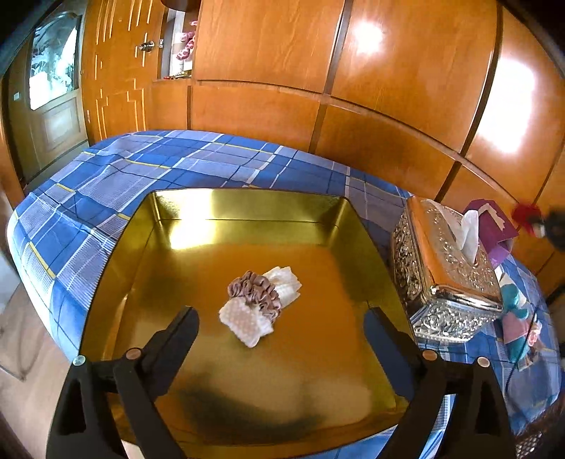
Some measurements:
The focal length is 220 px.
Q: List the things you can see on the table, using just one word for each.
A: Tray, scrunchies, tissues, tablecloth
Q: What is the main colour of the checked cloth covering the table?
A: The checked cloth is mainly blue.
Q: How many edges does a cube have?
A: Twelve edges
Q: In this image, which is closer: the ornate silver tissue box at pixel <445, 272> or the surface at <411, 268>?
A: The ornate silver tissue box at pixel <445, 272> is in front.
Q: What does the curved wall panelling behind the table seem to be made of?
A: Polished wood
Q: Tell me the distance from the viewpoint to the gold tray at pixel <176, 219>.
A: It's 28.1 cm away.
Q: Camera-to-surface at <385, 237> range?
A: Maybe 32.1 cm.
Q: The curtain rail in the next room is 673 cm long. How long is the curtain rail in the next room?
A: 673 cm
